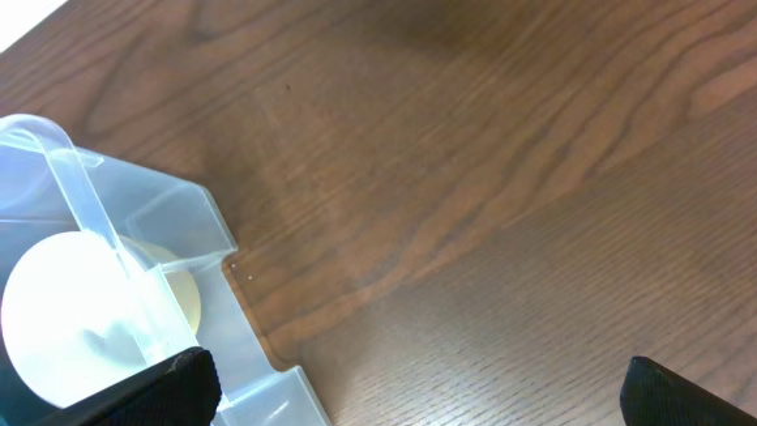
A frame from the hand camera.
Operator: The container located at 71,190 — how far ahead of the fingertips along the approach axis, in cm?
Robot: Approximately 12.6 cm
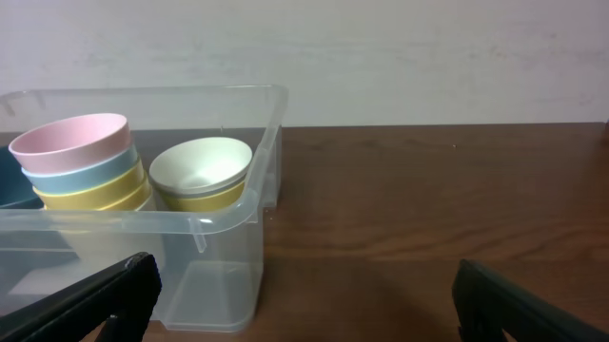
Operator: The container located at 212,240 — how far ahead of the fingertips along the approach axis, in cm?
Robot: Approximately 8.0 cm
